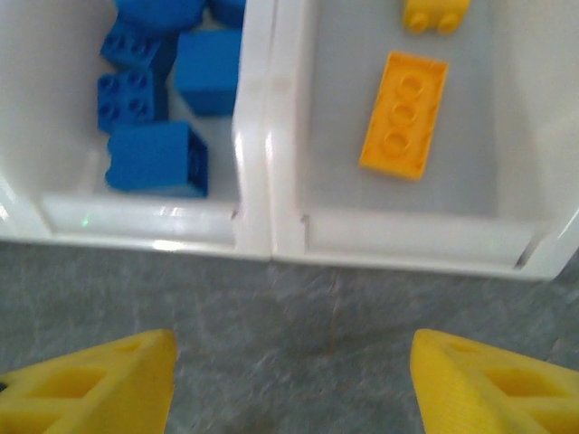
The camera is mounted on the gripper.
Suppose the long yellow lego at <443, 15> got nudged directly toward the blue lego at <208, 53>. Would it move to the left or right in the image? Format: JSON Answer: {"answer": "left"}
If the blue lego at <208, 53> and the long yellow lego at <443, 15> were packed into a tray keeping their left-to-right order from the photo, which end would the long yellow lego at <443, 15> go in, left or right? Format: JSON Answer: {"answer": "right"}
